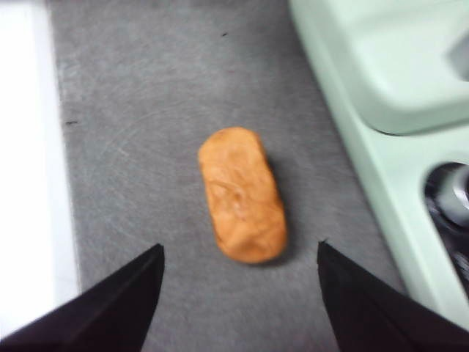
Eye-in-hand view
Input: How broad is the potato? Report lengths in centimetres. Format: JSON
Output: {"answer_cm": 4.6}
Input: How long is the potato in actual size? Report lengths in centimetres. Format: JSON
Output: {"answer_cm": 9.3}
Input: How far is the potato from me, looking through this camera? Report lengths in centimetres. Format: JSON
Output: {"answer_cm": 20.7}
